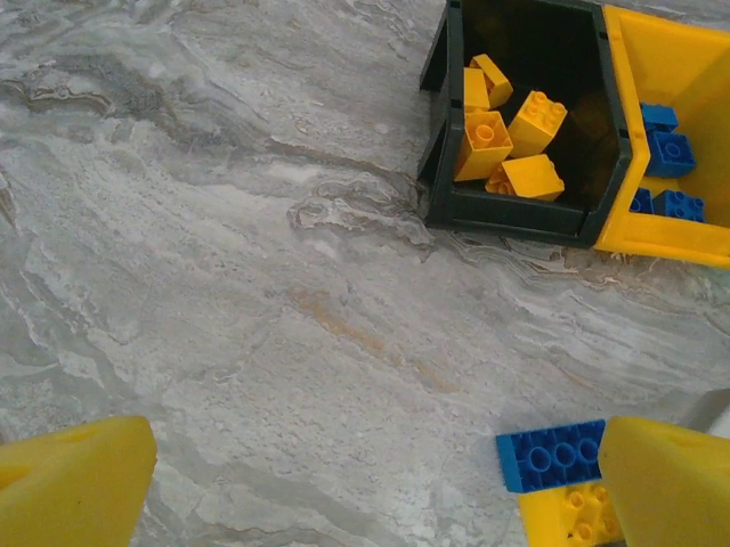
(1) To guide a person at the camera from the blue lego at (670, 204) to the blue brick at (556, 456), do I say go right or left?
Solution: Left
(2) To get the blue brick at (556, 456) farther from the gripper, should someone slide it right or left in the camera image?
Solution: Right
